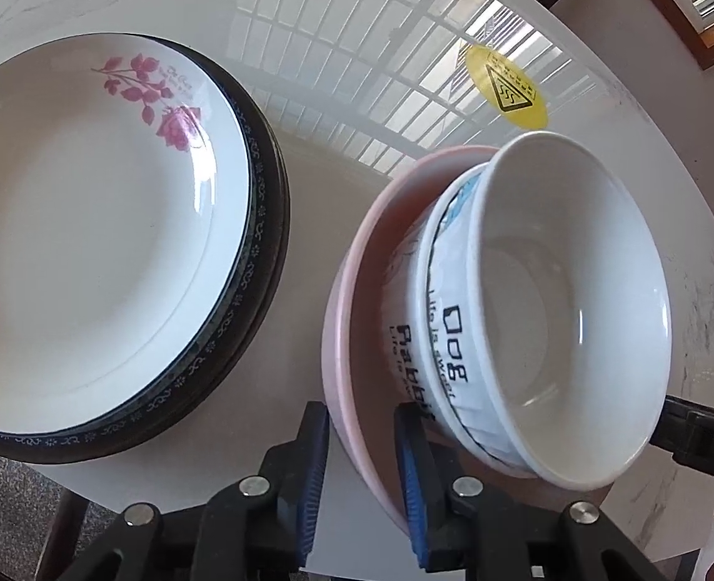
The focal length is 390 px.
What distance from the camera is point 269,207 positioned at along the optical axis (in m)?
0.138

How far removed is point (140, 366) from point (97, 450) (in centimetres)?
3.3

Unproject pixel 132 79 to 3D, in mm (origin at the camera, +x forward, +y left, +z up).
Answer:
(125, 95, 91)

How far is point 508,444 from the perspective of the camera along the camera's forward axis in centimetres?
7.8

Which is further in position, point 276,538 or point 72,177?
point 72,177

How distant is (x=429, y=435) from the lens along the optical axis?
100 mm

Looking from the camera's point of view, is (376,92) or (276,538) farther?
(376,92)

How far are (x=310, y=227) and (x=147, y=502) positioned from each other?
0.142 m

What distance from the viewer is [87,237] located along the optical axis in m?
0.124

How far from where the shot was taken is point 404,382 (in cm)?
10.9

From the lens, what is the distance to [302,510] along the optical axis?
0.230 ft

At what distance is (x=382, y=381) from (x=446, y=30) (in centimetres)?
30.2

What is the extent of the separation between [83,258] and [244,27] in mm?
170

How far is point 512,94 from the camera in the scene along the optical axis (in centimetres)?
27.9

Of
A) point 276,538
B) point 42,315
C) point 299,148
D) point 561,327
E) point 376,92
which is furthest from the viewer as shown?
point 376,92

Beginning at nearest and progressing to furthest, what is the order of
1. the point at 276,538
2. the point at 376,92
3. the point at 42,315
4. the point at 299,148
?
1. the point at 276,538
2. the point at 42,315
3. the point at 299,148
4. the point at 376,92

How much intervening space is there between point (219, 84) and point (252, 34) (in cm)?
9.4

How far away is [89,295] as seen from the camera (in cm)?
12.0

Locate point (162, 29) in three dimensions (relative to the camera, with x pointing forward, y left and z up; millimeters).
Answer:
(170, 116, 158)

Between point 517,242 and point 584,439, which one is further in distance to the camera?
point 517,242

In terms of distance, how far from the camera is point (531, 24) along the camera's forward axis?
0.358m

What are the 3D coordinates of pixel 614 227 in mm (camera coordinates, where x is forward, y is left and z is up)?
(123, -99, 26)

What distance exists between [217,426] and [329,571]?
0.086 meters
